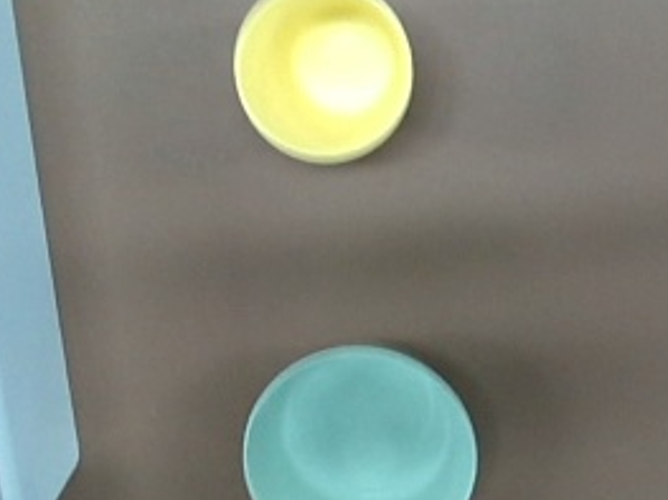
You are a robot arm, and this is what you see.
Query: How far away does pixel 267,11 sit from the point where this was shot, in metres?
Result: The depth is 0.450 m.
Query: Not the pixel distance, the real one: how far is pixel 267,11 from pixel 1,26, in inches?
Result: About 5.1 in apart.
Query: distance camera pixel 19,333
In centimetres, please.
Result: Roughly 47.0 cm.
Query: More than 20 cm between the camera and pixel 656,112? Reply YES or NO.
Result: YES
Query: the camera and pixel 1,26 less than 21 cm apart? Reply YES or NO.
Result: NO
